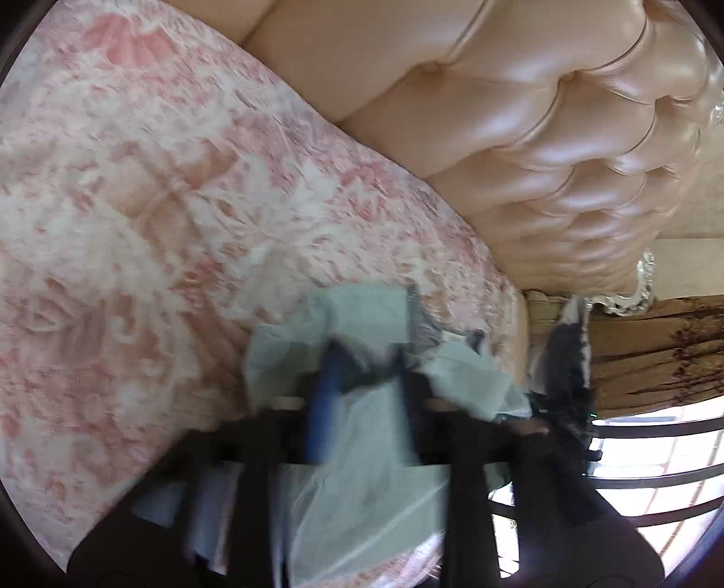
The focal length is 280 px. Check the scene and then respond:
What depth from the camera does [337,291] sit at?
0.187 meters

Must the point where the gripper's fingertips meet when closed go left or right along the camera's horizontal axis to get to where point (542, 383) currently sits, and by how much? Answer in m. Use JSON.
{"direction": "right", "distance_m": 0.517}

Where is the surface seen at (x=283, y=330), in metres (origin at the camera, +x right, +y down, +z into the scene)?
(-0.044, 0.022, 0.149)

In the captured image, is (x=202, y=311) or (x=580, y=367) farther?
(x=580, y=367)

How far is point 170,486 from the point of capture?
45 millimetres

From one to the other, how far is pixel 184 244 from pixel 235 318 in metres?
0.044

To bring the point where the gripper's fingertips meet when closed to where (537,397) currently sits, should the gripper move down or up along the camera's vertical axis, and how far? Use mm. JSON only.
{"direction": "down", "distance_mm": 275}

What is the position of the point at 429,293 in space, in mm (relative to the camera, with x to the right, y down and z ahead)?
(69, 3, 292)

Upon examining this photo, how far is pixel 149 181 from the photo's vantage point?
0.093m

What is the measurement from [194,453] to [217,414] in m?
0.063

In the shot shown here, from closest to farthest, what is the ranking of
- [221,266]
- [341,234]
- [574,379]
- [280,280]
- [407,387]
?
[407,387], [221,266], [280,280], [341,234], [574,379]

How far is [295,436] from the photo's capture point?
2.77 inches

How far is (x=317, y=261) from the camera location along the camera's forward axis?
0.188 m

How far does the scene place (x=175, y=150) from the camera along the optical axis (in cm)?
10.5

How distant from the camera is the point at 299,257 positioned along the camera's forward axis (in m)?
0.175

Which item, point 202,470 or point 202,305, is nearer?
point 202,470

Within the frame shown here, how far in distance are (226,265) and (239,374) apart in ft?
0.181

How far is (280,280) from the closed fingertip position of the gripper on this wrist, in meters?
0.069

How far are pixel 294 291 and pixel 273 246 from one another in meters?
0.030

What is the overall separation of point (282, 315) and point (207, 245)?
0.193 ft

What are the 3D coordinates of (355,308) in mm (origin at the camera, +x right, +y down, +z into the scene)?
(-6, 12, 193)

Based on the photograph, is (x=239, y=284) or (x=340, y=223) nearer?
(x=239, y=284)

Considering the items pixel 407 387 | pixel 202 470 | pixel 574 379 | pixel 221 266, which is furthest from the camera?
pixel 574 379

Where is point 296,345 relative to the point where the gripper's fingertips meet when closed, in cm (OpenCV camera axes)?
(-3.8, -0.4, 2.0)

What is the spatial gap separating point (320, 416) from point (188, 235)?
0.100m

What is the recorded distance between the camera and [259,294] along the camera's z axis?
0.144 metres

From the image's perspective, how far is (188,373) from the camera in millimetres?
103
